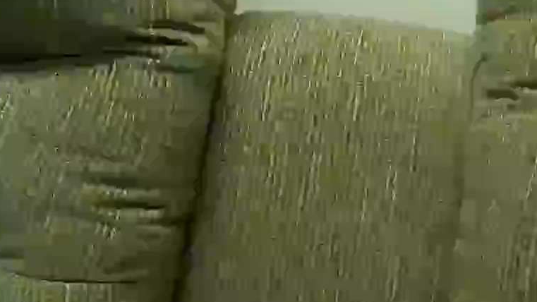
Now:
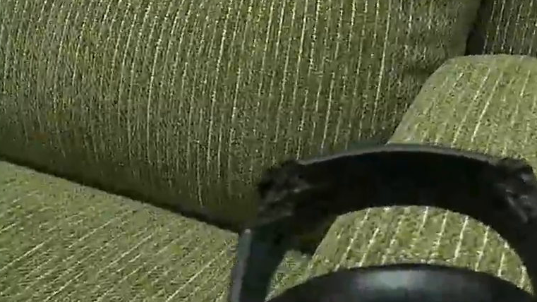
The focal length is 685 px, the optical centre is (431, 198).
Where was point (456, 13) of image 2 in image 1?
[143, 296]
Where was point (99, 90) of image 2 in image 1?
out of view
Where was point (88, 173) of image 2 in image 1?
out of view
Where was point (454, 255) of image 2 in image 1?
out of view
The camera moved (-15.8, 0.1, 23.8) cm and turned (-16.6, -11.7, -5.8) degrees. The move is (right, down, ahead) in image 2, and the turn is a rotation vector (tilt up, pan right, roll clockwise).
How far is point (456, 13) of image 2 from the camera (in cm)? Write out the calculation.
Match in image 1: (143, 296)
Lens distortion: too large to triangulate
Depth by eye ≈ 48.1 cm
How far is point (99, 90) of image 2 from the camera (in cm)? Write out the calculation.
Match in image 1: out of view, so can't triangulate
Depth by eye ≈ 46.5 cm
